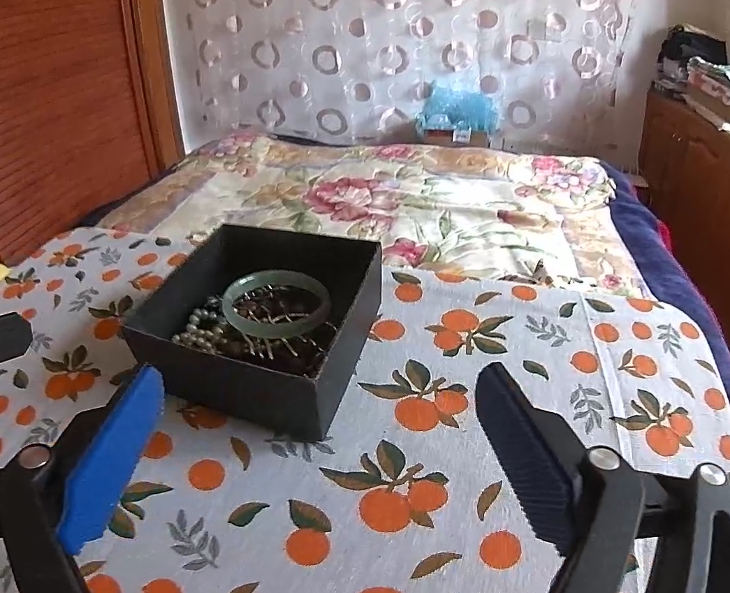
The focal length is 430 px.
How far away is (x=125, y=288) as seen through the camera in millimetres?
344

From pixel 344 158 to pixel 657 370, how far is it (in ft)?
4.04

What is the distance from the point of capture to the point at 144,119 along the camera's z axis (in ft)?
3.86

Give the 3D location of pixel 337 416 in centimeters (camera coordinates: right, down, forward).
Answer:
(-1.5, 7.1, 24.7)

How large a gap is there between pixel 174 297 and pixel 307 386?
12.9 centimetres

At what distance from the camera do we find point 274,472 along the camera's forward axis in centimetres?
21.7

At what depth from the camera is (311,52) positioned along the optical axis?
1821 mm

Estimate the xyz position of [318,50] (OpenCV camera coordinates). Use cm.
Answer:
(-19.9, -116.7, 180.7)

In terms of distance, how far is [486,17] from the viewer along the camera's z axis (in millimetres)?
1598

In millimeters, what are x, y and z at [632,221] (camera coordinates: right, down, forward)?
(740, -182, 1004)

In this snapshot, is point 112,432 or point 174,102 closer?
point 112,432

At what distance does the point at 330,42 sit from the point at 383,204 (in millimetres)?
1194

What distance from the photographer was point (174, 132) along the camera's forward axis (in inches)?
82.17

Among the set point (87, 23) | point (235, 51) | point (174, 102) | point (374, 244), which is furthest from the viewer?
point (174, 102)

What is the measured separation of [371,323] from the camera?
295 mm

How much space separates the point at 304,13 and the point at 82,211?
141.0cm

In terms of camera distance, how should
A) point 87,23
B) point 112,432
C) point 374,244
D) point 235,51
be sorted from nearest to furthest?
1. point 112,432
2. point 374,244
3. point 87,23
4. point 235,51

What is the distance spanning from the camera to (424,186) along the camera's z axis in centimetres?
117.9

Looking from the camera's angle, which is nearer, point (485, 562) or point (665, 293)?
point (485, 562)

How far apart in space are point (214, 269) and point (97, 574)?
228 mm

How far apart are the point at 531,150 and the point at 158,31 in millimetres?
1994

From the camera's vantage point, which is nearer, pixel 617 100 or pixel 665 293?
pixel 665 293

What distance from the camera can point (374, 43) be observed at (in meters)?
1.75
